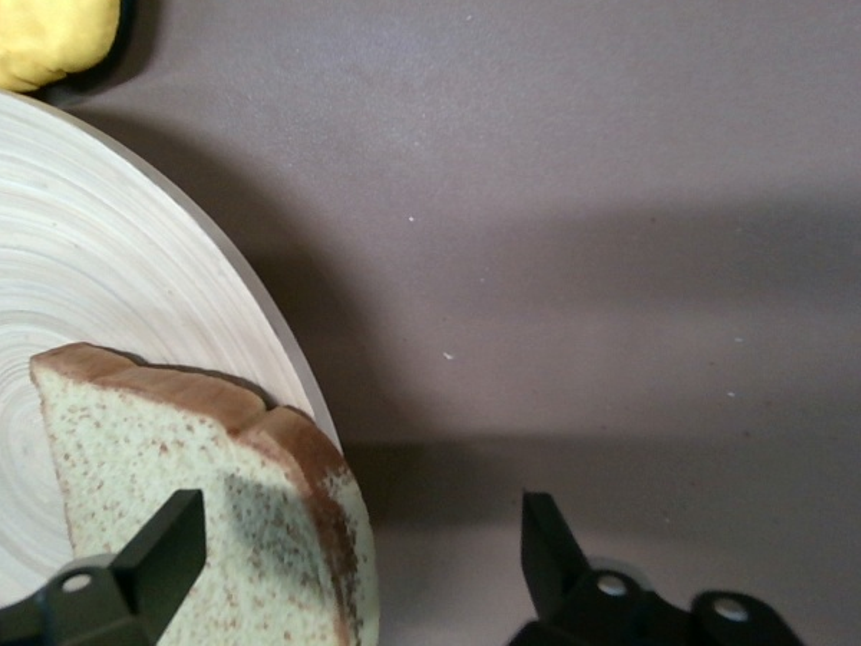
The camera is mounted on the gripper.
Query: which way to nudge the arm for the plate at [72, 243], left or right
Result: Left.
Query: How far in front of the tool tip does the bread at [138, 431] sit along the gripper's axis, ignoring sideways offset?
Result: ~1.0 cm.
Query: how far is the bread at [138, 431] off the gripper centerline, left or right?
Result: Left: 7.2 cm.
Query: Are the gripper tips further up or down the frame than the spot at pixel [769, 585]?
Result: Up.
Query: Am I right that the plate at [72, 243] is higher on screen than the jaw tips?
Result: Yes.
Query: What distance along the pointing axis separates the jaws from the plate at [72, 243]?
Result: ~3.2 cm.
